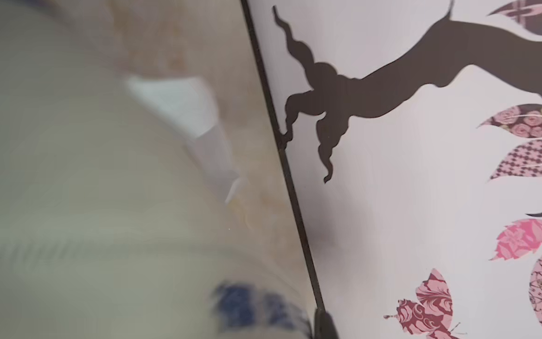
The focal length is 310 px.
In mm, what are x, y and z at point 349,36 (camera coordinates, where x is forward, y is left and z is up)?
(385, -103, 159)

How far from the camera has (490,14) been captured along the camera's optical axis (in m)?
0.275

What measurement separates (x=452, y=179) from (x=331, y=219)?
214 mm

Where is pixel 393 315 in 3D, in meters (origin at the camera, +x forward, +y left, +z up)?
(0.501, -0.204, -0.223)

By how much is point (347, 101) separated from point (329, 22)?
0.101 meters

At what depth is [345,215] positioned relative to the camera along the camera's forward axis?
498 millimetres

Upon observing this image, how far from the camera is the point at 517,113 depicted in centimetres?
28.8

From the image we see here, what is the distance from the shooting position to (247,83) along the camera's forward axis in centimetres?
41.8

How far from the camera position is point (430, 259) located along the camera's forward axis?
16.45 inches

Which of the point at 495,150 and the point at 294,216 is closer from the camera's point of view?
the point at 495,150

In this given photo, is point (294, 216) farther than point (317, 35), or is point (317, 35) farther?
point (294, 216)

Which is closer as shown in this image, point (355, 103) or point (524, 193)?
point (524, 193)

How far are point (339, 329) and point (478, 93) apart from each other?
478 millimetres

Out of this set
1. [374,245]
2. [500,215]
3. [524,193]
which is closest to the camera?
[524,193]

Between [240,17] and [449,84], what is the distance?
269 mm

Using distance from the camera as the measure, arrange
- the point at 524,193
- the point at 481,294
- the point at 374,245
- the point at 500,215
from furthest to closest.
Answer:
the point at 374,245
the point at 481,294
the point at 500,215
the point at 524,193

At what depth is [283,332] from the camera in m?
0.081

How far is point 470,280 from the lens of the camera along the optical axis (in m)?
0.386

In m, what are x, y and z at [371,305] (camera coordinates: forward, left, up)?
(0.528, -0.175, -0.217)

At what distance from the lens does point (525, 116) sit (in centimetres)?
28.3

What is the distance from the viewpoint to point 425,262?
16.69 inches

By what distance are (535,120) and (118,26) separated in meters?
0.419

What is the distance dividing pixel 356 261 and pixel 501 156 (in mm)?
280
